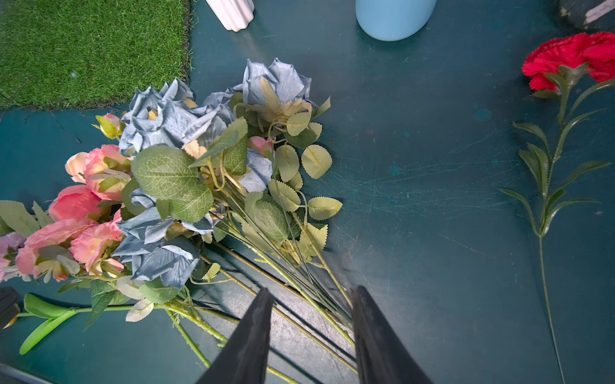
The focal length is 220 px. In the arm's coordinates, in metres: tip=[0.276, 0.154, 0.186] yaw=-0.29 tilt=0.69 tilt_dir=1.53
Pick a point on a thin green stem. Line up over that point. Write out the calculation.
Thin green stem: pixel (539, 236)
Where the gripper would land: (336, 256)
Error right in the image ≈ 0.210 m
Error up in the image ≈ 0.025 m
Image right, in the arm's axes = (cos(yaw), sin(yaw)) = (cos(-0.29), sin(-0.29)) = (0.958, -0.286)
Image up, in the arm's axes = (-sin(yaw), cos(yaw)) = (0.286, 0.958)
Move = error right · image right + error up · image up = 0.210 · (0.958, -0.286) + 0.025 · (0.286, 0.958) = (0.208, -0.036) m
New position = tip + move = (0.276, 0.154) + (0.208, -0.036) = (0.484, 0.118) m
Length of the move = √(0.208² + (-0.036)²) = 0.211 m
Lined up already (within 0.02 m)? 0.211 ≥ 0.02, so no
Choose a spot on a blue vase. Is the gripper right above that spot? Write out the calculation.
Blue vase: pixel (389, 20)
Where the gripper would land: (336, 256)
Error right in the image ≈ 0.071 m
Error up in the image ≈ 0.258 m
Image right, in the arm's axes = (cos(yaw), sin(yaw)) = (cos(-0.29), sin(-0.29)) = (0.958, -0.286)
Image up, in the arm's axes = (-sin(yaw), cos(yaw)) = (0.286, 0.958)
Move = error right · image right + error up · image up = 0.071 · (0.958, -0.286) + 0.258 · (0.286, 0.958) = (0.142, 0.227) m
New position = tip + move = (0.276, 0.154) + (0.142, 0.227) = (0.418, 0.381) m
Length of the move = √(0.142² + 0.227²) = 0.268 m
Lined up (within 0.02 m)? 0.268 ≥ 0.02, so no
